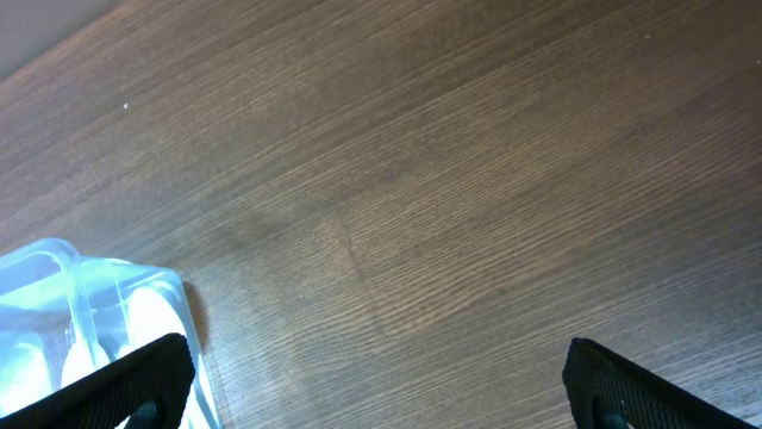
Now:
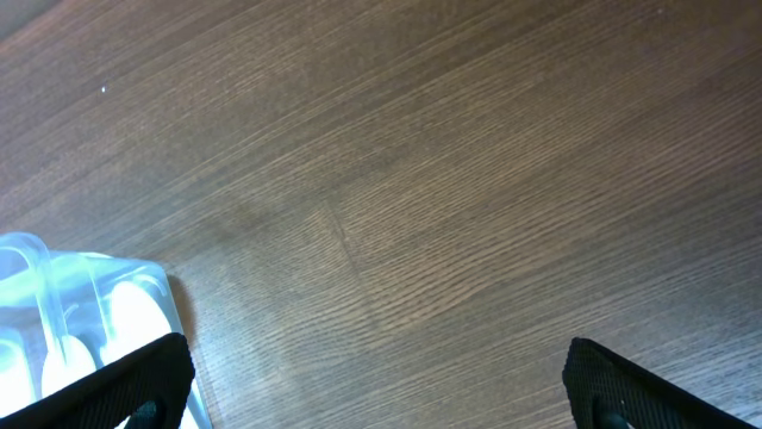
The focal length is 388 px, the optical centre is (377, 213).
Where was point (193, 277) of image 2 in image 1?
[207, 283]
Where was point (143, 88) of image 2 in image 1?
[163, 105]
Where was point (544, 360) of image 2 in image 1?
[542, 364]
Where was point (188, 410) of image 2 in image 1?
[200, 412]
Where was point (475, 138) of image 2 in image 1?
[476, 153]
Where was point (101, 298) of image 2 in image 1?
[123, 302]
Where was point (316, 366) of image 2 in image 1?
[323, 369]
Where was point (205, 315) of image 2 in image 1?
[218, 320]
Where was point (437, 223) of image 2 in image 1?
[440, 233]
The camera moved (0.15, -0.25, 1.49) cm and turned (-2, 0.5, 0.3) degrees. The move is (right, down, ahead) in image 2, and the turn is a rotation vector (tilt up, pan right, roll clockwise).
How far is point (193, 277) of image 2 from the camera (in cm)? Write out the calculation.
Same point in image 1: (207, 283)
Lens distortion: small
Corrected for the turn = (207, 283) rotated by (2, -0.5, -0.3) degrees = (204, 270)
Shift in x = 204 - 193 = 11 px
Pixels from centre = 204 - 377 = -173 px
Depth = (focal length * move right - pixels from centre * move ahead) / shift = (388 * 0.15 - (-173) * 1.49) / 11 = (58.2 - (-257.77)) / 11 = 315.97 / 11 = 28.7 cm
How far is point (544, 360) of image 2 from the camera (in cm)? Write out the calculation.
Same point in image 1: (542, 364)
Lens distortion: small
Corrected for the turn = (542, 364) rotated by (2, -0.5, -0.3) degrees = (537, 347)
Shift in y = 347 - 360 = -13 px
Pixels from centre = 347 - 213 = 134 px
Depth = (focal length * move down - pixels from centre * move ahead) / shift = (388 * (-0.25) - 134 * 1.49) / (-13) = (-97 - 199.66) / (-13) = -296.66 / (-13) = 22.8 cm
